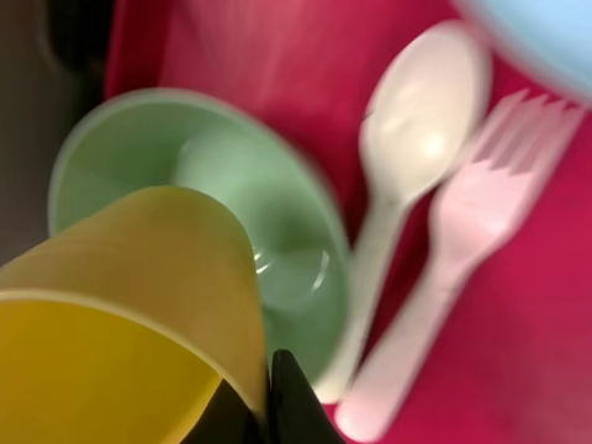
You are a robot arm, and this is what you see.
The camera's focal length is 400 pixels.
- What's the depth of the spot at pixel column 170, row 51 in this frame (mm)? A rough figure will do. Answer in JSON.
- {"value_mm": 162}
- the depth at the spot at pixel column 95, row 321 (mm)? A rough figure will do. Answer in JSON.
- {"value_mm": 114}
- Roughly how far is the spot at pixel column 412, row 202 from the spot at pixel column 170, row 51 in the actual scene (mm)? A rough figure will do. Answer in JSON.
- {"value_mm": 115}
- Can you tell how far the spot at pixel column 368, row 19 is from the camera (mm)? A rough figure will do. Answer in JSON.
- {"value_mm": 137}
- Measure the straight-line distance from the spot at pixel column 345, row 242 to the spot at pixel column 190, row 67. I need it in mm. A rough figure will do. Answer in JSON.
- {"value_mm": 96}
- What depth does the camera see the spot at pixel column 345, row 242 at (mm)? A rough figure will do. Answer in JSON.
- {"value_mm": 161}
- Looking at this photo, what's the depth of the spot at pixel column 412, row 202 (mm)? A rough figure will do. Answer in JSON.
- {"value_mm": 147}
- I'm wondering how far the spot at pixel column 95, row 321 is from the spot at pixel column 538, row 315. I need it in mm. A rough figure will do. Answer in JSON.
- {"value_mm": 152}
